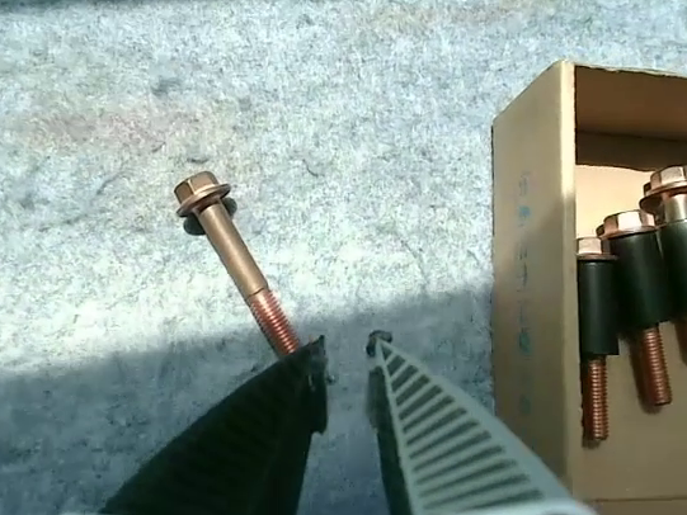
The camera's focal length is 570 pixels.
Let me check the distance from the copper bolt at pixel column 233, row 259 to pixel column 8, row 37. 0.116 m
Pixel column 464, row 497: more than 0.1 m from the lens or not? no
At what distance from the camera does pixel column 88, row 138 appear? 0.207 m
